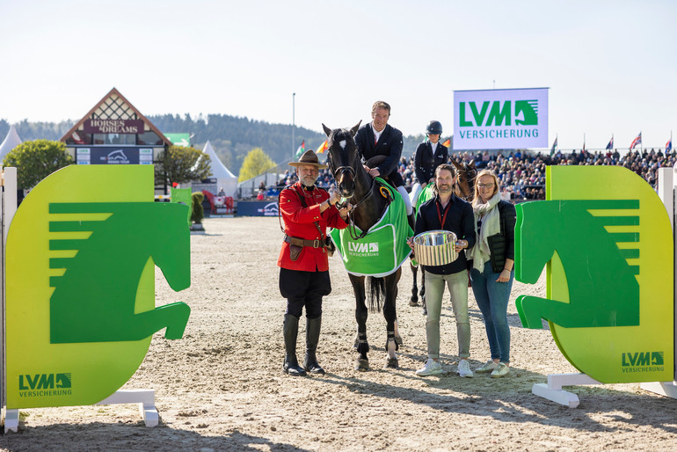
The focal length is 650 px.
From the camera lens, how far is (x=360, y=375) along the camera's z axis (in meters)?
6.06

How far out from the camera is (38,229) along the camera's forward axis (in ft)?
15.0

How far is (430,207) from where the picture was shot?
5988 mm

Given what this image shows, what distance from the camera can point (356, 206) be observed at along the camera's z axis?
633 centimetres

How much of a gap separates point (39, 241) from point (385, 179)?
370cm

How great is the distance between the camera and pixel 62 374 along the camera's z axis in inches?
181

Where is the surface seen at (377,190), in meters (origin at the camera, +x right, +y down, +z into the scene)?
(0.39, -0.36, 6.55)

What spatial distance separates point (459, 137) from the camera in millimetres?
37844

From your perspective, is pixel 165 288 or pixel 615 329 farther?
pixel 165 288

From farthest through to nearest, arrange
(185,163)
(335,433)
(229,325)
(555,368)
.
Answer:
(185,163) > (229,325) > (555,368) > (335,433)

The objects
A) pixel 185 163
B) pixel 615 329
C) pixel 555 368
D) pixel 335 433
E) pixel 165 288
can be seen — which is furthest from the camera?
pixel 185 163

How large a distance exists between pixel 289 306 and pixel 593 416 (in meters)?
2.76

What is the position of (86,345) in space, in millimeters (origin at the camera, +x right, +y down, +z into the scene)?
(-1804, 853, 4668)

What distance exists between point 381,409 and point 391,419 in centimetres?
26

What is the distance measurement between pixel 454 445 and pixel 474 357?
8.51ft

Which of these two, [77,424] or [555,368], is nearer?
[77,424]

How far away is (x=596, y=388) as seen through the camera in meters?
5.60

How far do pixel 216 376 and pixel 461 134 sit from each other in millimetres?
33595

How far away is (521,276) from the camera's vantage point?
16.8ft

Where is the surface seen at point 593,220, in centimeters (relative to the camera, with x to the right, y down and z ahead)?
(204, -5, 520)

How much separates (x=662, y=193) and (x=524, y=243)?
1.33 metres

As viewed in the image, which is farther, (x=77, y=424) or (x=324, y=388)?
(x=324, y=388)

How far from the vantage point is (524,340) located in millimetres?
7340
